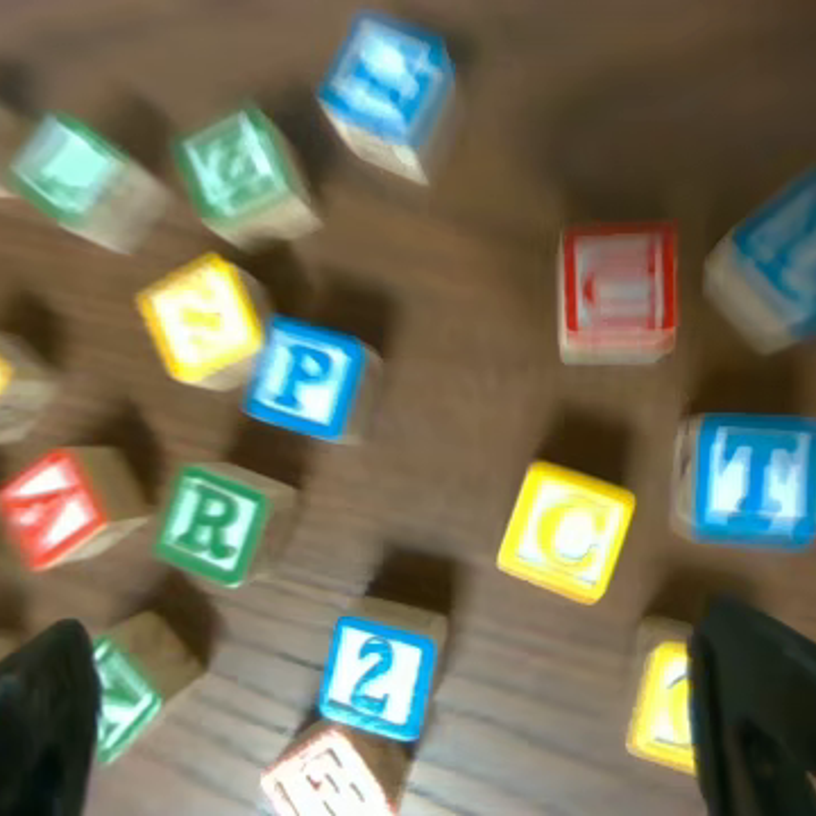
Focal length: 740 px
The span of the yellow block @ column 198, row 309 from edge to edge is 3 cm.
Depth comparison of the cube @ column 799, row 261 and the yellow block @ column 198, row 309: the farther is the yellow block.
